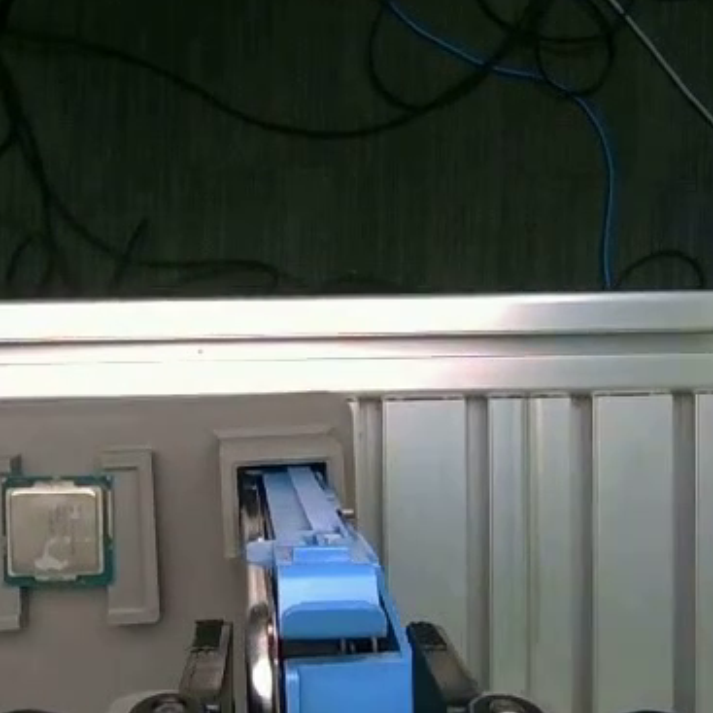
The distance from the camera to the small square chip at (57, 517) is 258 millimeters.
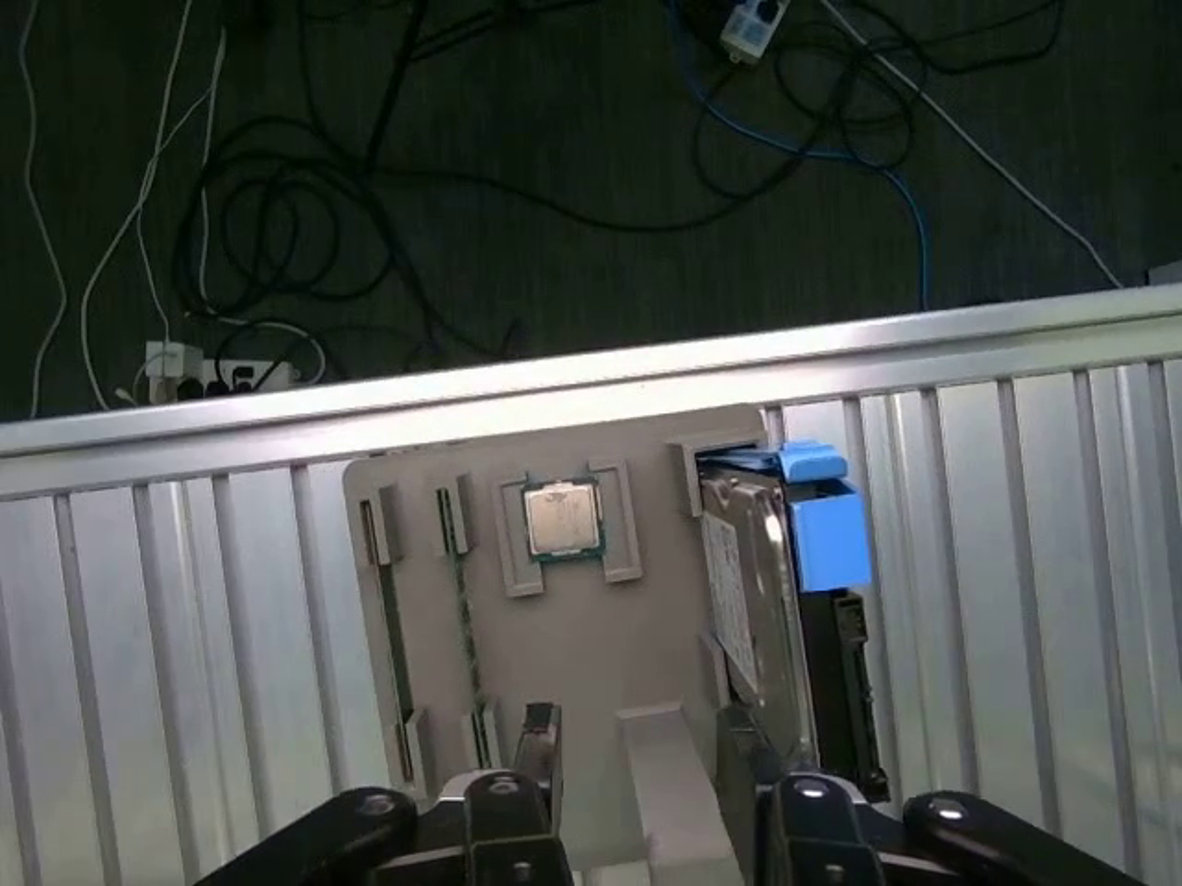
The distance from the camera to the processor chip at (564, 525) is 345 millimeters.
